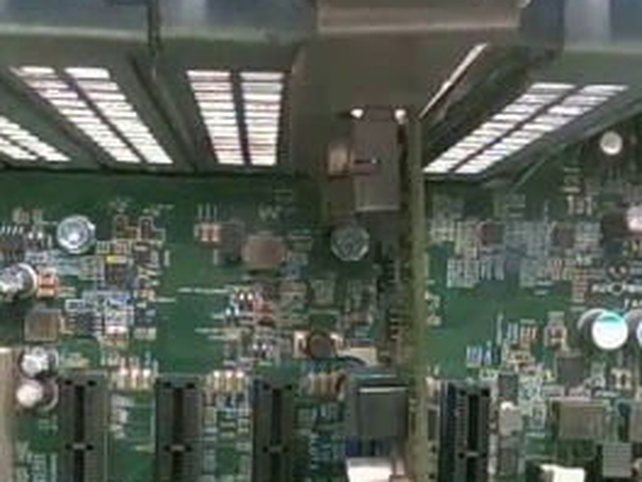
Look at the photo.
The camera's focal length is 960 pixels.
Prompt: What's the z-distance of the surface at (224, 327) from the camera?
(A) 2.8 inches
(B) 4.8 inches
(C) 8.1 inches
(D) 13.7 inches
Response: (C) 8.1 inches

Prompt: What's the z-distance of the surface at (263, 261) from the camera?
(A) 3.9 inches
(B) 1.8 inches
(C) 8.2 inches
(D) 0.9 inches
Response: (C) 8.2 inches

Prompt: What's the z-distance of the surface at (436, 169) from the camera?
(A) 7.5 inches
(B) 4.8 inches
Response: (A) 7.5 inches

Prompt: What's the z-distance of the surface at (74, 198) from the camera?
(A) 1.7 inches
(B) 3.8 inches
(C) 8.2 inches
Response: (C) 8.2 inches

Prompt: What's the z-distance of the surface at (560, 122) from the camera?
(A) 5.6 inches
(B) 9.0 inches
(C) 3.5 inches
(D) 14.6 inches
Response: (A) 5.6 inches

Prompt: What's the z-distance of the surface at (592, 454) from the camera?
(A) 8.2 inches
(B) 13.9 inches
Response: (A) 8.2 inches

